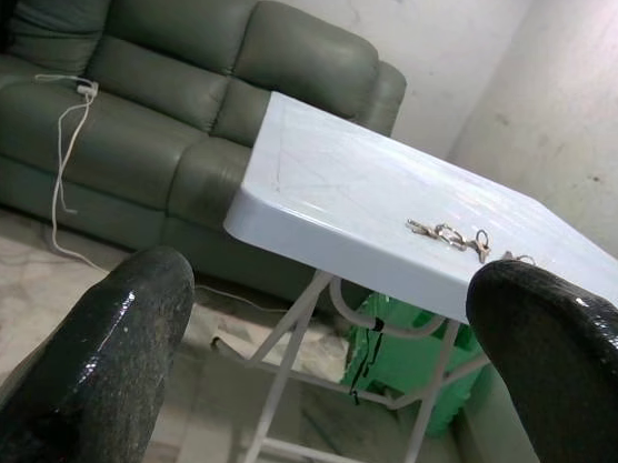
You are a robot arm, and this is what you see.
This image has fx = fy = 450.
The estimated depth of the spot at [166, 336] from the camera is 8.4 cm.
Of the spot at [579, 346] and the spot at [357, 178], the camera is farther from the spot at [357, 178].
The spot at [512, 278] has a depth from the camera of 8.6 cm.
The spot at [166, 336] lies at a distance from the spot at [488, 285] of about 6.5 cm.
